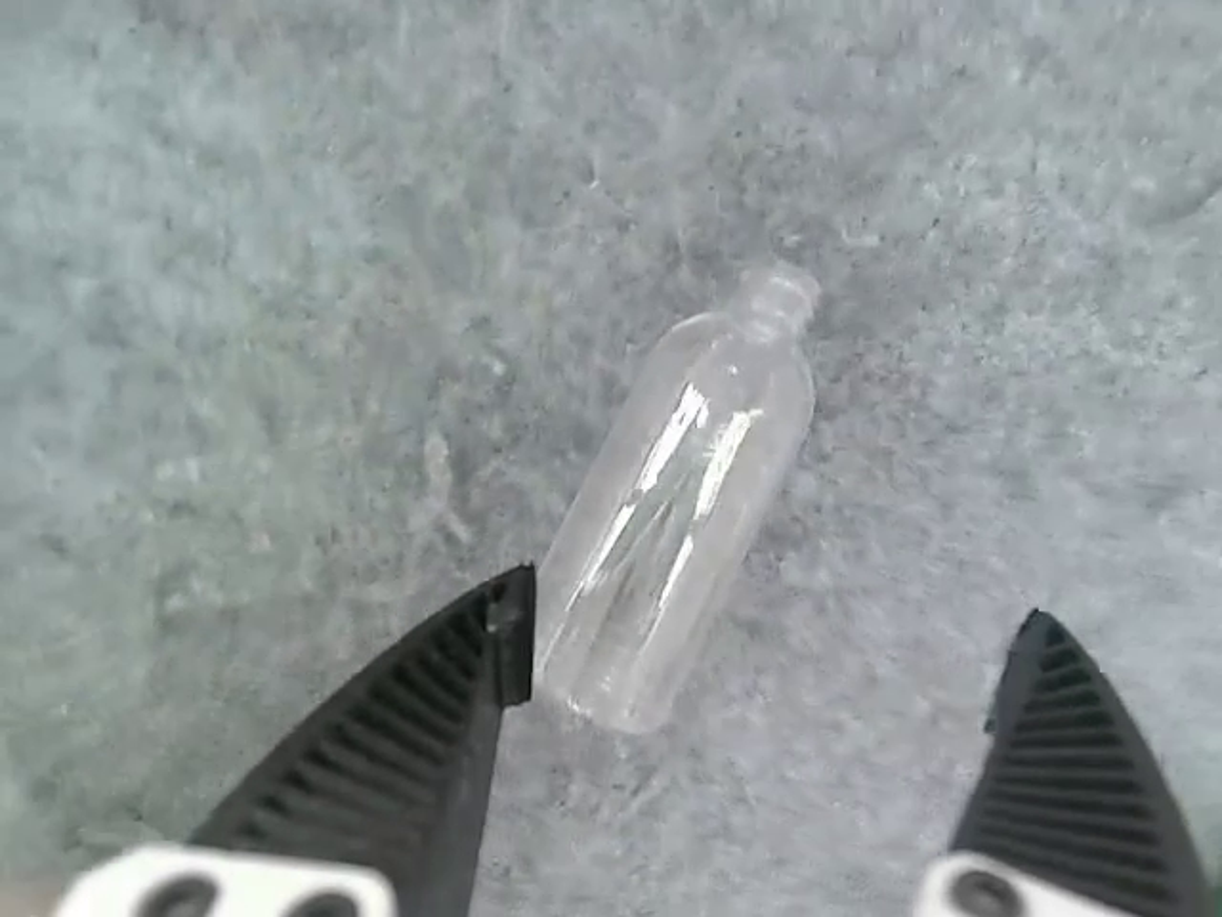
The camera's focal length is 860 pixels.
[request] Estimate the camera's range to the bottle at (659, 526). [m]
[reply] about 0.230 metres
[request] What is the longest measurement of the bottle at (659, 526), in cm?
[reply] about 13.2 centimetres
